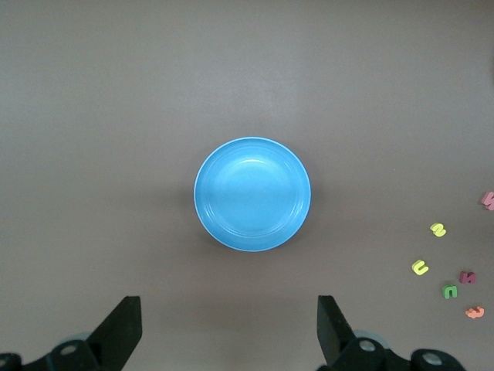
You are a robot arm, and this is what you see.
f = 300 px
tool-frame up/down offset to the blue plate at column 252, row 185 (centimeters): up 3.6
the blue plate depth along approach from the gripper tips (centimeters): 36.4
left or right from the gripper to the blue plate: right
